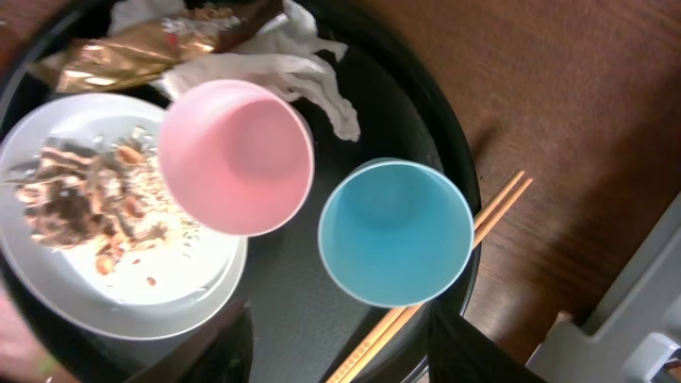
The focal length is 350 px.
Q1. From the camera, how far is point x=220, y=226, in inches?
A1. 7.0 in

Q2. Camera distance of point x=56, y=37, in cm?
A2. 22.7 cm

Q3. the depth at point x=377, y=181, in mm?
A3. 243 mm

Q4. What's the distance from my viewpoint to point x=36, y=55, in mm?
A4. 230 mm

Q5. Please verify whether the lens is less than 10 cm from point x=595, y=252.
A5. no

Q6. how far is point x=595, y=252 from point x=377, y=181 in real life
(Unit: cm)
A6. 17.7 cm

